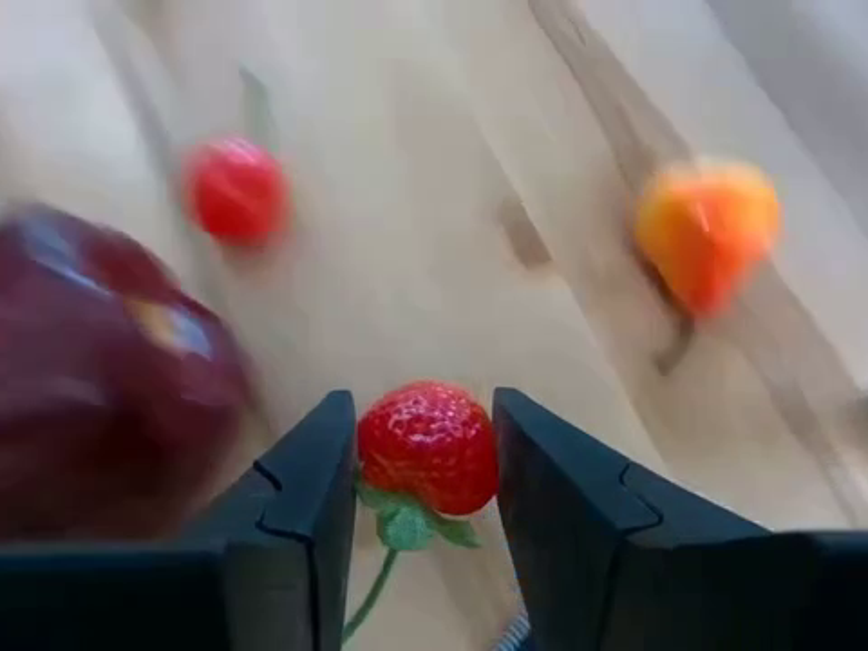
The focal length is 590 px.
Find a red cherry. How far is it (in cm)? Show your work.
Location: (232, 174)
Endpoints: (235, 138), (235, 243)
Size in the image = 243 - 138 = 105 px
Real size ≈ 2.6 cm
Distance = focal length * real size / size in the image = 590 * 2.6 / 105 = 14.6 cm
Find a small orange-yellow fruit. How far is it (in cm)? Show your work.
Location: (711, 210)
Endpoints: (651, 181), (753, 267)
Size in the image = sqrt((753 - 651)^2 + (267 - 181)^2) = 133 px
Real size ≈ 3.2 cm
Distance = focal length * real size / size in the image = 590 * 3.2 / 133 = 14.2 cm
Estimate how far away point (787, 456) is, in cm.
14.9
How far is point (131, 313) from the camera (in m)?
0.094
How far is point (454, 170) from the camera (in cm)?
16.4
